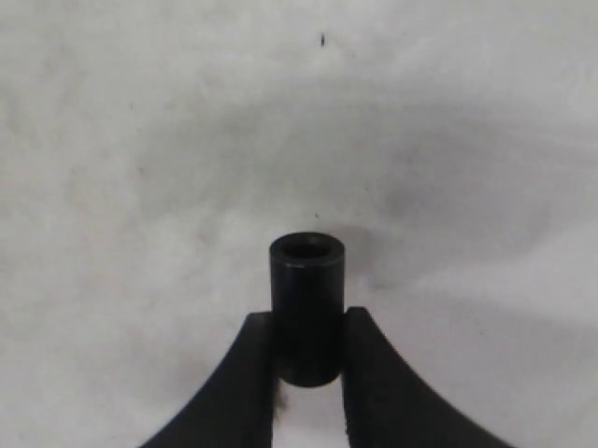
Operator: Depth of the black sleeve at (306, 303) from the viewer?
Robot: About 10.3 cm from the camera.
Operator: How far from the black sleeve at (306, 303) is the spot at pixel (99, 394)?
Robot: I'd say 9.6 cm.
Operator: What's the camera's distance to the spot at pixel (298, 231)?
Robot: The camera is 13.5 cm from the spot at pixel (298, 231).
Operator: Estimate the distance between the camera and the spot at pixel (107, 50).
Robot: Estimated at 10.9 cm.
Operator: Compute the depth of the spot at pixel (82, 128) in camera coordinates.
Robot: Around 11.6 cm.
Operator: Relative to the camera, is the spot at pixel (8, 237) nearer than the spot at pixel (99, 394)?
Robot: yes
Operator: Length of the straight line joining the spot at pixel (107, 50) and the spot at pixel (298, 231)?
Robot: Roughly 6.8 cm in a straight line.
